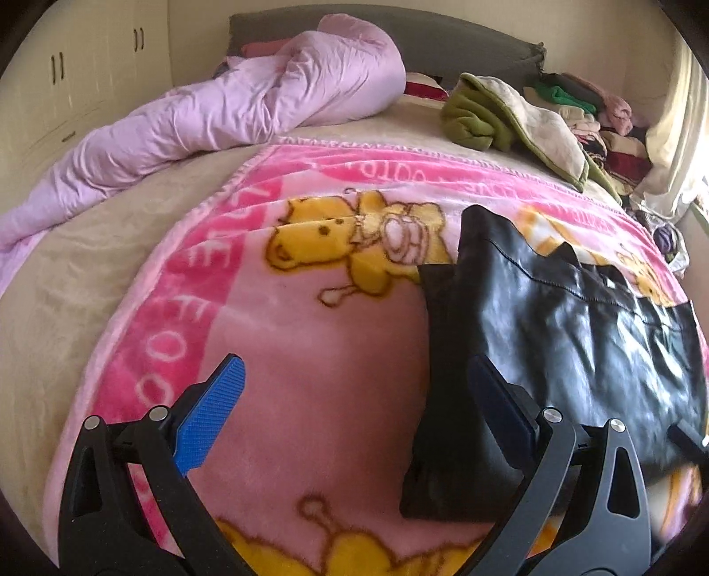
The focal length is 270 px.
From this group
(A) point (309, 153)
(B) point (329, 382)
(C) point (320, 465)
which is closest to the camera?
(C) point (320, 465)

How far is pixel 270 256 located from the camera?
0.863 feet

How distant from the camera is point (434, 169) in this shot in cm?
43.5

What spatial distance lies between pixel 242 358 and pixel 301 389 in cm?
5.1

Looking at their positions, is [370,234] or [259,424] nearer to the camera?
[259,424]

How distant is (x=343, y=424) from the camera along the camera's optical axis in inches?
6.36

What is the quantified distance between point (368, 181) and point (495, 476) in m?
0.376

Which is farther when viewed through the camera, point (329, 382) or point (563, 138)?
point (563, 138)

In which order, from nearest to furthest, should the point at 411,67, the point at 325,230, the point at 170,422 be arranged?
1. the point at 170,422
2. the point at 325,230
3. the point at 411,67

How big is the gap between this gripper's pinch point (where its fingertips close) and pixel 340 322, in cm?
8.8

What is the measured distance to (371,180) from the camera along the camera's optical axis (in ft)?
1.253

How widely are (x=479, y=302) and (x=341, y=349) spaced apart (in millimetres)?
105

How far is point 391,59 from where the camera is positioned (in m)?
0.639

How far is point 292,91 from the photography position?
0.506 m

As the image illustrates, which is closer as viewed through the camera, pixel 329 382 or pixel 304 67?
pixel 329 382

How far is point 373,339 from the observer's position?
8.26 inches

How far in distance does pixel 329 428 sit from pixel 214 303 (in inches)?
5.74

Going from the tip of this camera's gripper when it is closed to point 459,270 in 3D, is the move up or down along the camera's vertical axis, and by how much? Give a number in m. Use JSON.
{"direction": "up", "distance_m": 0.044}

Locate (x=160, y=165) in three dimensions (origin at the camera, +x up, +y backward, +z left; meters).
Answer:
(0.264, -0.457, 0.433)

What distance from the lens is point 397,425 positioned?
16.3 centimetres

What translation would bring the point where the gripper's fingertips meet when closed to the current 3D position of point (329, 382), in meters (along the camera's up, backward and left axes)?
(-0.035, -0.051, 0.017)

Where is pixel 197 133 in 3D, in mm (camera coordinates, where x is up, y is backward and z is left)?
(312, -439, 325)

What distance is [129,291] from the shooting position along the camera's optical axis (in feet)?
0.726

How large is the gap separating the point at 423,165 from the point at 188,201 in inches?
15.92

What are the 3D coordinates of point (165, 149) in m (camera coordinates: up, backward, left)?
(0.280, -0.420, 0.395)

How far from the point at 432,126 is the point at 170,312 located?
855 mm

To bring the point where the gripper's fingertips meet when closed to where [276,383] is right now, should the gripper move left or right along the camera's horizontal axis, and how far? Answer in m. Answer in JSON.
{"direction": "left", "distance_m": 0.054}
